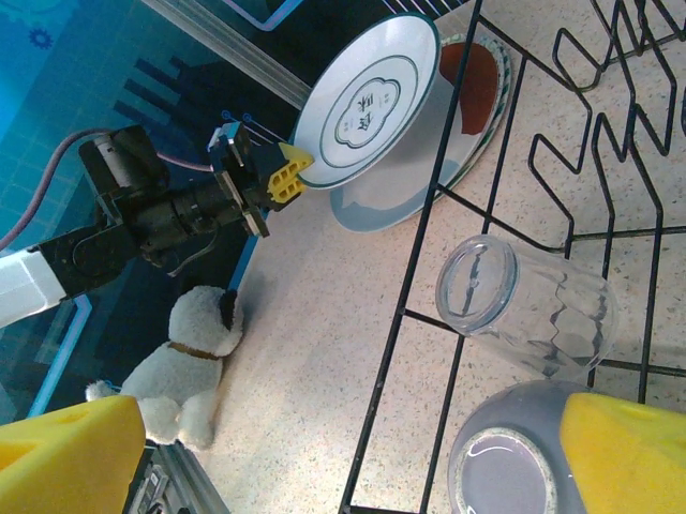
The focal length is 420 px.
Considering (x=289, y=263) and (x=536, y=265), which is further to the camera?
(x=289, y=263)

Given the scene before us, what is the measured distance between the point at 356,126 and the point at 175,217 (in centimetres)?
20.8

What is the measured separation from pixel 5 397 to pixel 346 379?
0.58 m

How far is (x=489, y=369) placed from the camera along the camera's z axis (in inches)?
12.41

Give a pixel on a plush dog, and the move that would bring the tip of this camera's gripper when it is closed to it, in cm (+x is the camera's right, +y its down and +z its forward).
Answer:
(188, 364), offset (-22.9, 11.6, 51.5)

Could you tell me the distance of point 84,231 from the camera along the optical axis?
393 mm

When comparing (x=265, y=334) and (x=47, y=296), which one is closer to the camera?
(x=47, y=296)

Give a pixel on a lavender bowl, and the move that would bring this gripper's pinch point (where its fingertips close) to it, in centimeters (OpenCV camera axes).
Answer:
[509,466], offset (7.3, 5.8, 9.4)

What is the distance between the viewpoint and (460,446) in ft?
0.70

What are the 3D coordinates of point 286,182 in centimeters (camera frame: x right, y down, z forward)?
(-6.2, -8.4, 44.9)

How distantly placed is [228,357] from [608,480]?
25.93 inches

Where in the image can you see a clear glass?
(525,305)

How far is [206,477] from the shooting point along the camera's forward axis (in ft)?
1.92

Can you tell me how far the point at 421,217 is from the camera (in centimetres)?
26.2

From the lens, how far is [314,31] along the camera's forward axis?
0.70m

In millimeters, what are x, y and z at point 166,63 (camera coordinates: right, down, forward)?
(-320, -356, 748)

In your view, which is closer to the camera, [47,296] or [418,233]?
[418,233]

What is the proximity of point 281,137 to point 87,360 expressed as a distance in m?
0.56

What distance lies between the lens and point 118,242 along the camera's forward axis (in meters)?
0.40

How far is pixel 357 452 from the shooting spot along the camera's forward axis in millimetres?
226
